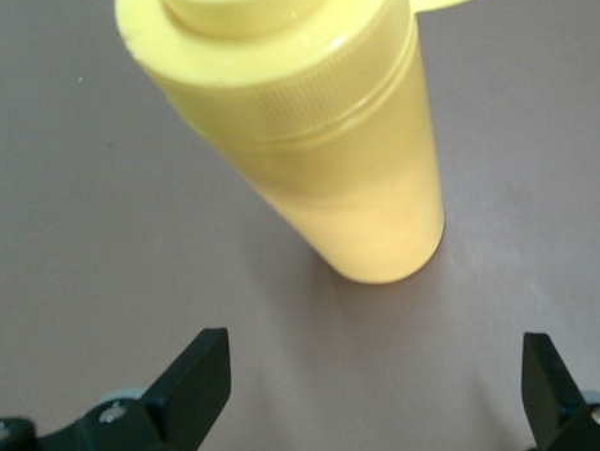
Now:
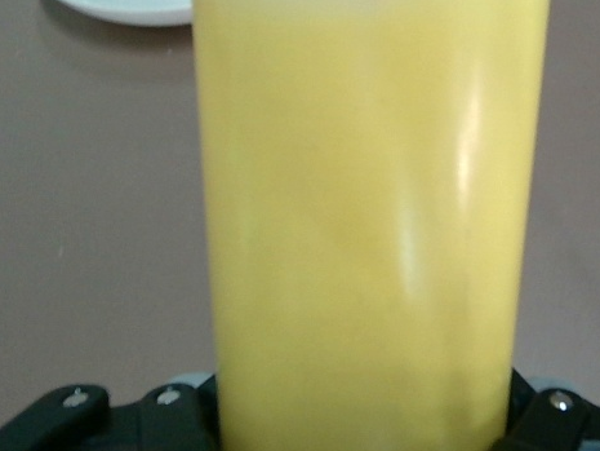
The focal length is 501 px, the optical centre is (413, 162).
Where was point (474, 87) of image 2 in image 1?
moved
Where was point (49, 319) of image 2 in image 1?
hidden
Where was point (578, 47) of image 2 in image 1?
out of view
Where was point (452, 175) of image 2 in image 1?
moved
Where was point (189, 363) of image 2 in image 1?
hidden
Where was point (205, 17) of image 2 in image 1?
moved
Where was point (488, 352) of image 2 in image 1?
moved
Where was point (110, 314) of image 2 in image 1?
hidden
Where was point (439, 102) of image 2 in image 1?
moved
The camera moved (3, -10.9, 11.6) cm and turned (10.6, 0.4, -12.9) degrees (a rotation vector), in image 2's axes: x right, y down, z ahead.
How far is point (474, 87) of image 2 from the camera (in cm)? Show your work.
Same point in image 1: it moved, so can't triangulate
Estimated depth ≈ 7.8 cm
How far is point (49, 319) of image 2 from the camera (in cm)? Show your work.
Same point in image 1: hidden, so can't triangulate
Estimated depth ≈ 20.5 cm
